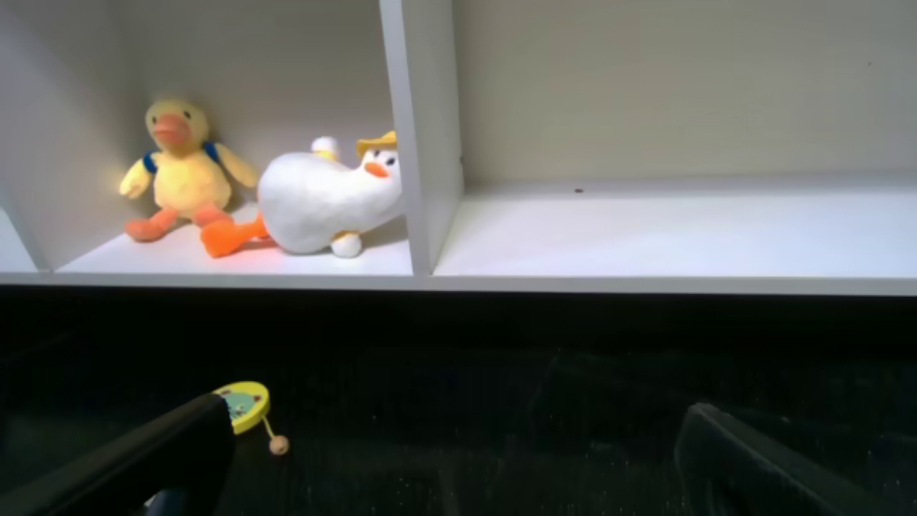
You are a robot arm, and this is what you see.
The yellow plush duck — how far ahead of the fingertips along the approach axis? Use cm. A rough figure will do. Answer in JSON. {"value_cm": 32}
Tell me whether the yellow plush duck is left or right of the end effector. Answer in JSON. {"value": "left"}
